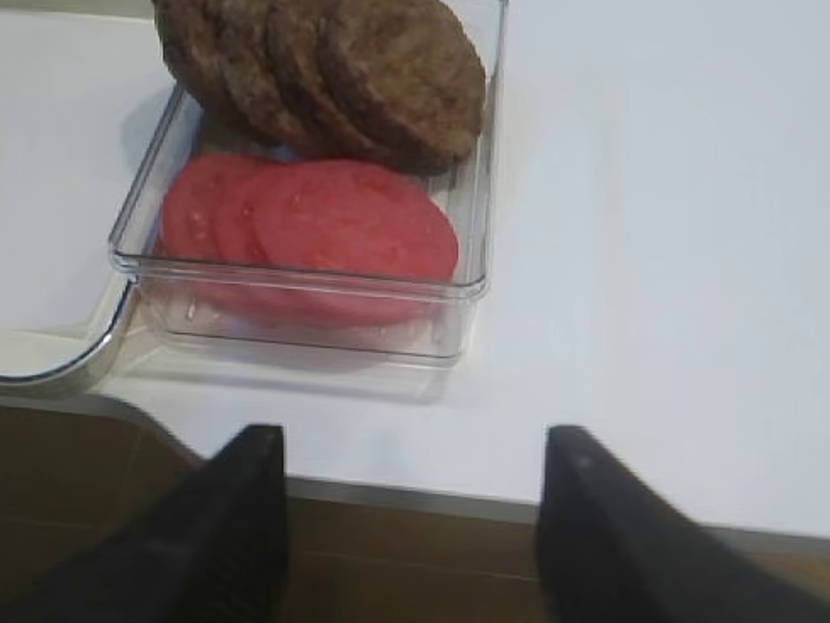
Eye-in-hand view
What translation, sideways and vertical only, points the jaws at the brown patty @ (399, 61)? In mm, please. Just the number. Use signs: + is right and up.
[-5, +45]

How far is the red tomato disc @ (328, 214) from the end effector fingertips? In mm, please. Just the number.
214

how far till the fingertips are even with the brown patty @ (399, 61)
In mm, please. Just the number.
268

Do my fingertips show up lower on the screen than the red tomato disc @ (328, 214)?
yes

